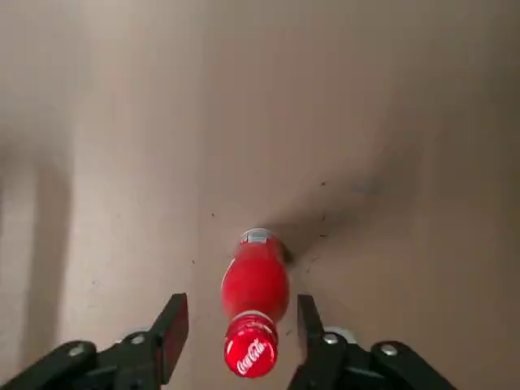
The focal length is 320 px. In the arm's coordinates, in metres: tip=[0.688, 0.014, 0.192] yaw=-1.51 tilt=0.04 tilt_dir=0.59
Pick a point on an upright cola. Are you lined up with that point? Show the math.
Upright cola: at (253, 280)
Where the gripper would land: (251, 262)
Gap right in the image ≈ 0.003 m
Gap up in the image ≈ -0.007 m
Image right, in the arm's axes = (cos(yaw), sin(yaw)) = (cos(-1.51), sin(-1.51)) = (0.061, -0.998)
Image up, in the arm's axes = (-sin(yaw), cos(yaw)) = (0.998, 0.061)
Move = gap right × image right + gap up × image up = 0.003 × (0.061, -0.998) + (-0.007) × (0.998, 0.061) = (-0.007, -0.003) m
New position = tip + move = (0.688, 0.014) + (-0.007, -0.003) = (0.681, 0.011) m
Length of the move = √((-0.007)² + (-0.003)²) = 0.008 m
Lined up (within 0.02 m)? 0.008 < 0.02, so yes
